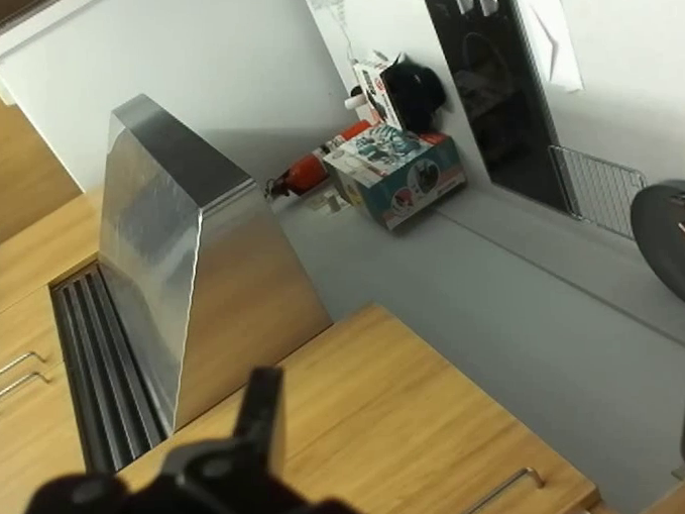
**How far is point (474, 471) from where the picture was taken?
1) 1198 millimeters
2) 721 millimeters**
2) 721 millimeters

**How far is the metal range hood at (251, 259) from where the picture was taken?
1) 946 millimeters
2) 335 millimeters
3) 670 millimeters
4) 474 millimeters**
1) 946 millimeters

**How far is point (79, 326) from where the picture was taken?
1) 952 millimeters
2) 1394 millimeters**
2) 1394 millimeters

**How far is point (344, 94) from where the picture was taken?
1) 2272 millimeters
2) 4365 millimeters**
1) 2272 millimeters

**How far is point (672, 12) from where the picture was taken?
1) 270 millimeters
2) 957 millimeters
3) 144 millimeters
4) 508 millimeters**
2) 957 millimeters

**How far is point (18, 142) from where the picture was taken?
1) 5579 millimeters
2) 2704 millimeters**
2) 2704 millimeters

